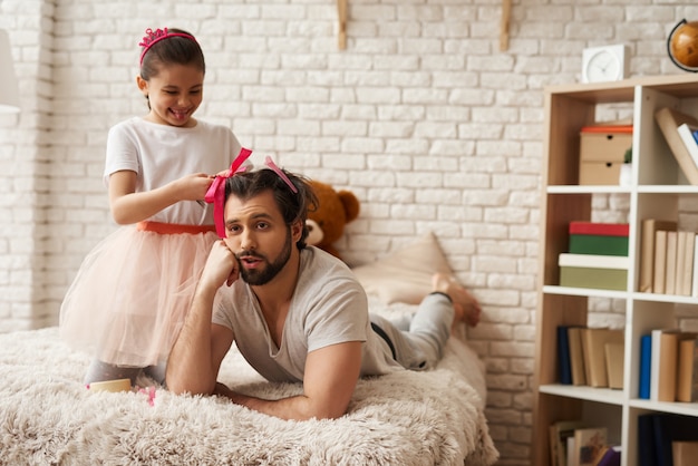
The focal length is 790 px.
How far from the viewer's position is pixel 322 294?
5.94ft

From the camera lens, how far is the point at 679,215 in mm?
3273

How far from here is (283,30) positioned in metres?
3.63

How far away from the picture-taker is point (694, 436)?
2.88 metres

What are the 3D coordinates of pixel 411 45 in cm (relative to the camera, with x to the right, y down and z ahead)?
(28, -84, 353)

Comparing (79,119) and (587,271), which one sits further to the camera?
(79,119)

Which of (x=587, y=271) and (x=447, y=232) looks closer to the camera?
(x=587, y=271)

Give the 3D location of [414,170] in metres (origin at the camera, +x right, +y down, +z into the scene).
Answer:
(0.29, -0.28, 3.56)

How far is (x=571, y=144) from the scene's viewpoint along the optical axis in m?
3.07

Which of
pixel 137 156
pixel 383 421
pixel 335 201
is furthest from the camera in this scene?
pixel 335 201

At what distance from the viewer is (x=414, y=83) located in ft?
11.6

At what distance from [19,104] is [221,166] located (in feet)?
5.09

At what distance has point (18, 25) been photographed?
3609 millimetres

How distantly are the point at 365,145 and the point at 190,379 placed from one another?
1.95 metres

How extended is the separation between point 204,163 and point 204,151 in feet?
0.11

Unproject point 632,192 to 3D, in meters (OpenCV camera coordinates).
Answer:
(0.98, -0.14, 2.73)

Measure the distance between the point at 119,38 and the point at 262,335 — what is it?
2.30 meters

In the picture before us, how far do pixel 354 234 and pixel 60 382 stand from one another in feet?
6.27

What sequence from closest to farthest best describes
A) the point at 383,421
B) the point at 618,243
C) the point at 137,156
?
the point at 383,421 → the point at 137,156 → the point at 618,243

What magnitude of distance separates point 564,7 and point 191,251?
2.16 m

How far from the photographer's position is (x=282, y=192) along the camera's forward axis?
1.84 m

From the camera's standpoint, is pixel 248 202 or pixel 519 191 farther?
pixel 519 191

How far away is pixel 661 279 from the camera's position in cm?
270
